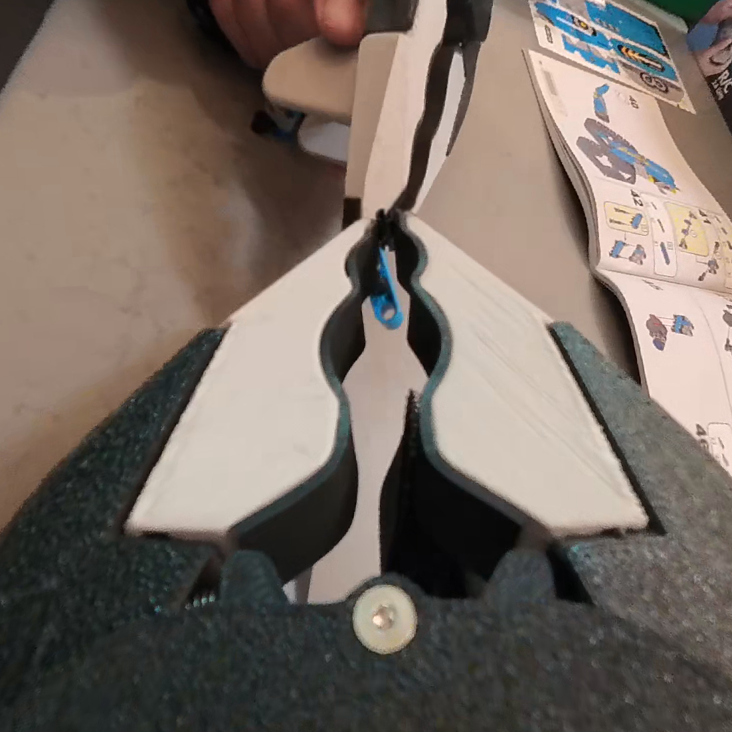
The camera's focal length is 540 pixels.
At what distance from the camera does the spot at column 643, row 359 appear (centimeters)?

25.8 cm

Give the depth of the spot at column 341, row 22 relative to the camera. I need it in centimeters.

15.6 cm

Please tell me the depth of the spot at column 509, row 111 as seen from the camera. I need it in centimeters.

31.5 cm

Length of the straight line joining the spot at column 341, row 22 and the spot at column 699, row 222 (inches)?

10.8 in

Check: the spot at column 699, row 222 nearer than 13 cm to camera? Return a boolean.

False

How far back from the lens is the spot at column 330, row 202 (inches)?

9.2 in

